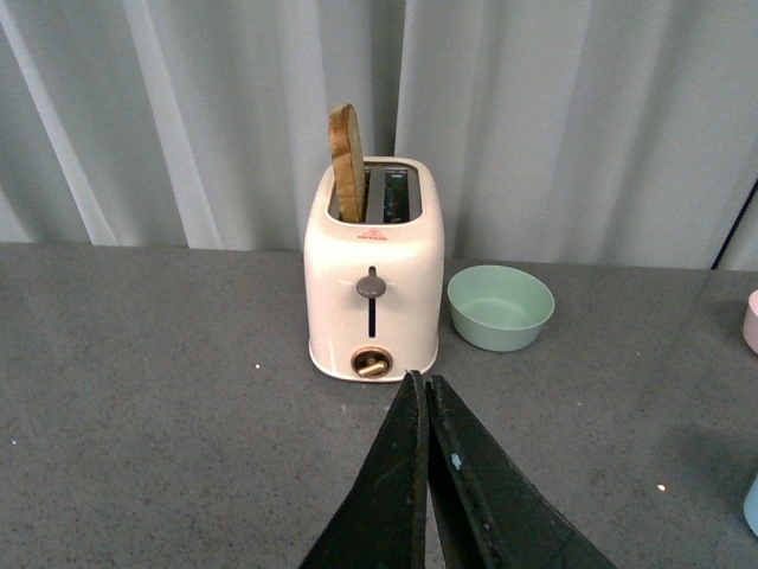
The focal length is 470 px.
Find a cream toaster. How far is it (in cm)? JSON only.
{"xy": [374, 269], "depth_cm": 39.3}
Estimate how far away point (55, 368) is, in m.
0.503
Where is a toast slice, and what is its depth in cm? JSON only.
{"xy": [346, 148], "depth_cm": 43.1}
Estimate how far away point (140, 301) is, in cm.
60.5
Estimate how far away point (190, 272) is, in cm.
66.6
